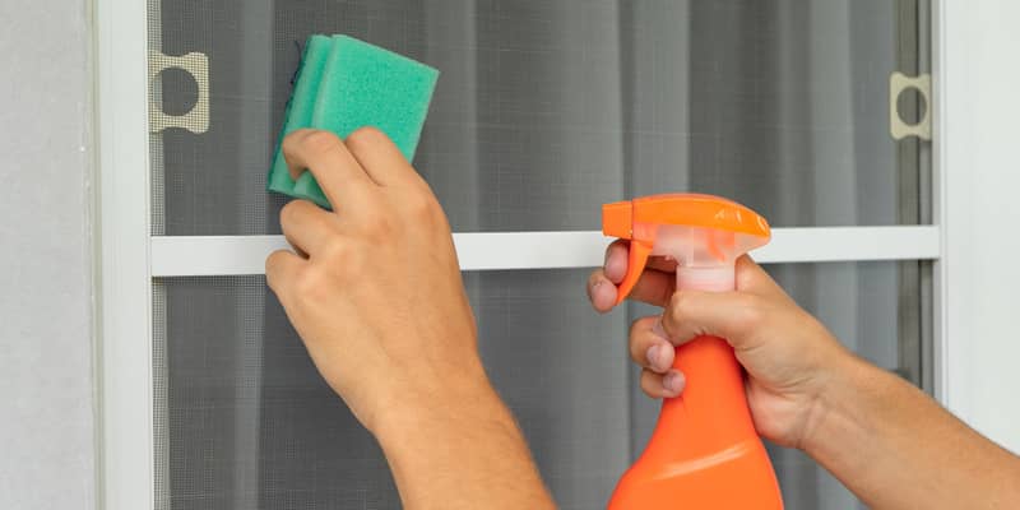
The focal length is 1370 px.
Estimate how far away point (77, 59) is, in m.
0.74
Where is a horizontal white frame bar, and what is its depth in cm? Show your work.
Pixel: (553, 251)
Opposite edges: (152, 251), (936, 245)
Span in the image = √((936 − 152)² + (251 − 245)²) = 784 px
Physical span ≈ 48.1 cm
Distance from the camera = focal length × physical span ÷ span in the image = 1370 × 48.1 ÷ 784 = 84.1 cm
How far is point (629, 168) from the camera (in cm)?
86.2
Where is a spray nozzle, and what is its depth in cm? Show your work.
Pixel: (682, 231)
Opposite edges: (604, 233), (768, 228)
Span in the image = √((768 − 604)² + (233 − 228)²) = 164 px
Physical span ≈ 8.5 cm
Distance from the camera = focal length × physical span ÷ span in the image = 1370 × 8.5 ÷ 164 = 71.0 cm
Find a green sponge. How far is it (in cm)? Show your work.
Pixel: (352, 101)
Opposite edges: (267, 182), (415, 61)
Span in the image = √((415 − 267)² + (182 − 61)²) = 191 px
Physical span ≈ 10.2 cm
Distance from the camera = focal length × physical span ÷ span in the image = 1370 × 10.2 ÷ 191 = 73.2 cm
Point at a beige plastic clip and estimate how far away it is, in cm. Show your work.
Pixel: (200, 103)
Opposite edges: (179, 56), (182, 128)
Span in the image = √((182 − 179)² + (128 − 56)²) = 72 px
Physical span ≈ 4.1 cm
Distance from the camera = focal length × physical span ÷ span in the image = 1370 × 4.1 ÷ 72 = 78.0 cm
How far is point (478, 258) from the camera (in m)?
0.83
